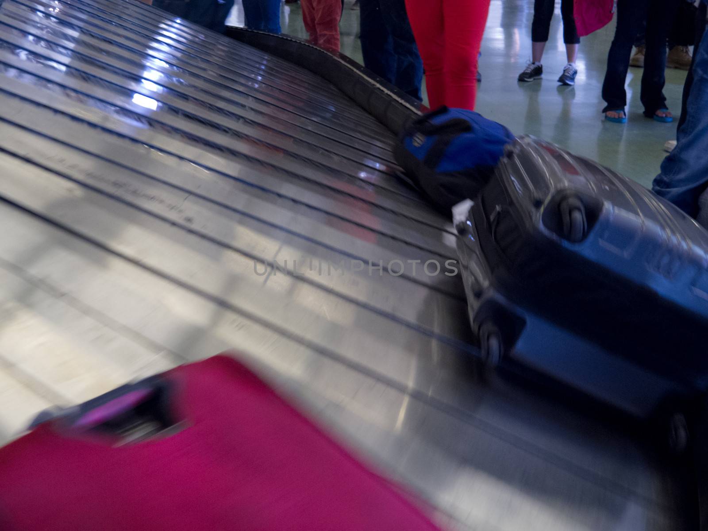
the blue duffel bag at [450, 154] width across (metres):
0.3
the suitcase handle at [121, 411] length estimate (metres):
0.2
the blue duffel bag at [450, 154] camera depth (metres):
2.3
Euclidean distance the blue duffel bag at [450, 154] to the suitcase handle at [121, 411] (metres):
1.4
